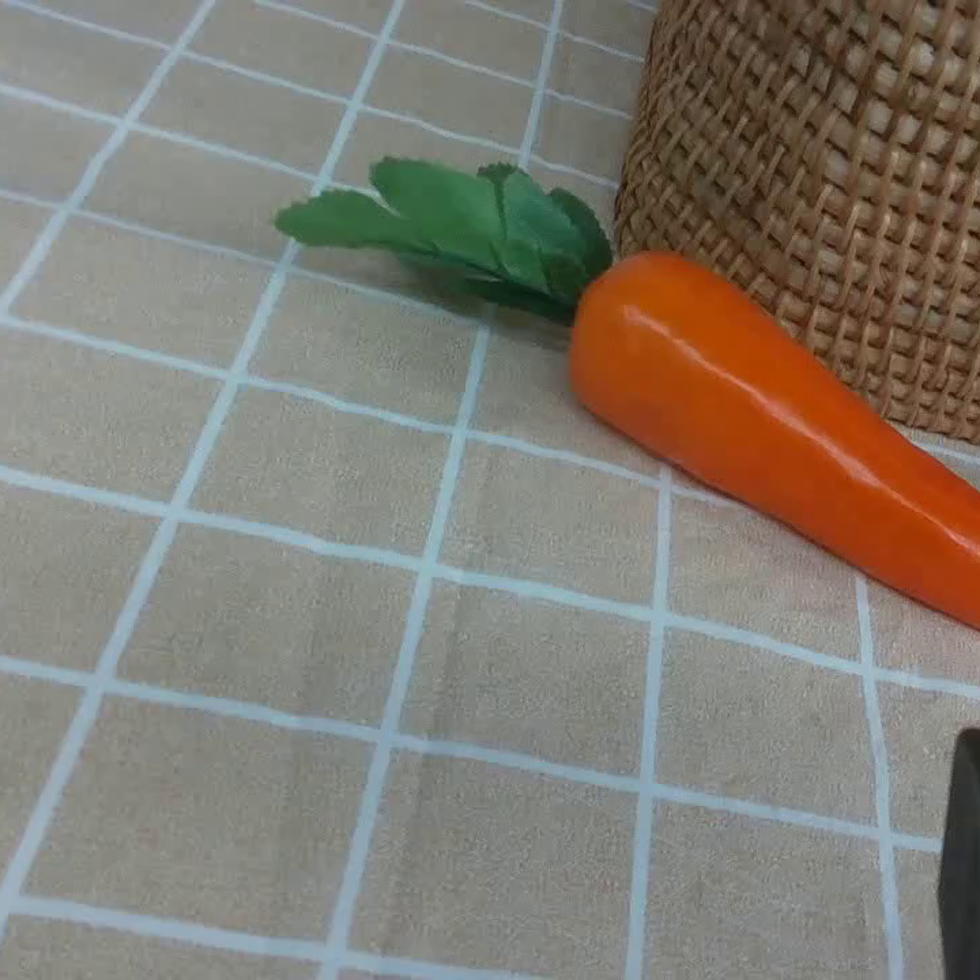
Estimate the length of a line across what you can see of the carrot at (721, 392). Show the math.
Actual span ≈ 4.0 cm
Endpoints: (678, 466), (767, 316)
Apparent span = √((767 − 678)² + (466 − 316)²) = 174 px
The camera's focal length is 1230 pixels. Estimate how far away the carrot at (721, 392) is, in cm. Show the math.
Distance from the camera = focal length × actual span ÷ apparent span = 1230 × 4.0 ÷ 174 = 28.3 cm
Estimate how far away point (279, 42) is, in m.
0.369
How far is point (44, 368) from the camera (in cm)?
25.4
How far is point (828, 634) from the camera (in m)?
0.276
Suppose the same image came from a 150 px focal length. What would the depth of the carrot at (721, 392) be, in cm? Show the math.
Distance from the camera = focal length × actual span ÷ apparent span = 150 × 4.0 ÷ 174 = 3.4 cm
